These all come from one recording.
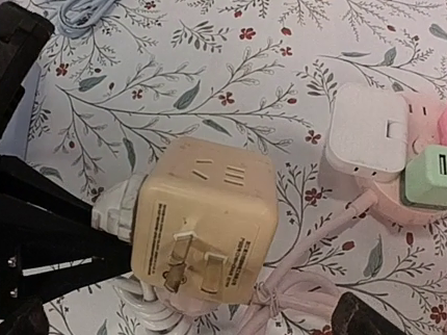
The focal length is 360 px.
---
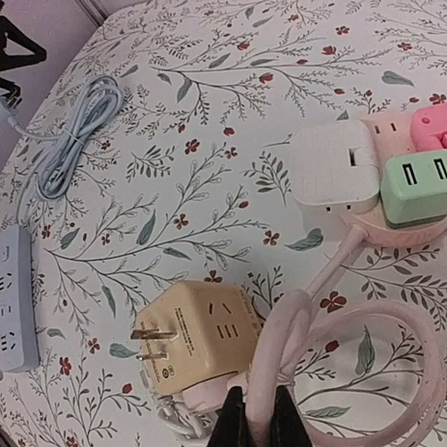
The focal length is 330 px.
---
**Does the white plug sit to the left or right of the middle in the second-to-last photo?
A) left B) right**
B

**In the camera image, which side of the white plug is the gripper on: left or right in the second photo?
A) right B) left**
B

